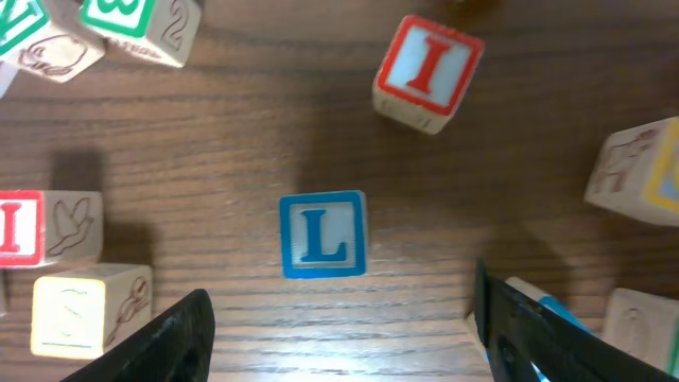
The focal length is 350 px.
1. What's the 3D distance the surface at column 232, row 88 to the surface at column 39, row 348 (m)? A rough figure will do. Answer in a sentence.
Measured in 3D, the distance from the surface at column 232, row 88 to the surface at column 39, row 348 is 0.13 m.
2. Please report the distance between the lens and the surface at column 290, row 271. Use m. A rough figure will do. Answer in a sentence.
Along the camera's viewing axis, the surface at column 290, row 271 is 0.12 m out.
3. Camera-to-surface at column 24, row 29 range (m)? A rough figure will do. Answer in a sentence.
Measured from the camera, the surface at column 24, row 29 is 0.14 m away.
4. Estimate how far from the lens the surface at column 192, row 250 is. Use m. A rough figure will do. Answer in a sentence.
The estimated depth of the surface at column 192, row 250 from the camera is 0.16 m.
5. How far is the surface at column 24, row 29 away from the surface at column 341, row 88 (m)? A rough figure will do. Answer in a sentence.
Between the surface at column 24, row 29 and the surface at column 341, row 88, the distance is 0.13 m.
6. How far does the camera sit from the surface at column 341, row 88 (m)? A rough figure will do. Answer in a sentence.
From the viewpoint of this photo, the surface at column 341, row 88 is 0.15 m away.
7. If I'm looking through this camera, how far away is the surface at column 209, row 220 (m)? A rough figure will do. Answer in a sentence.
The camera sees the surface at column 209, row 220 at a depth of 0.16 m.
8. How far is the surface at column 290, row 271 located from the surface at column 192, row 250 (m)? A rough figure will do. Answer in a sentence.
The distance from the surface at column 290, row 271 to the surface at column 192, row 250 is 0.06 m.
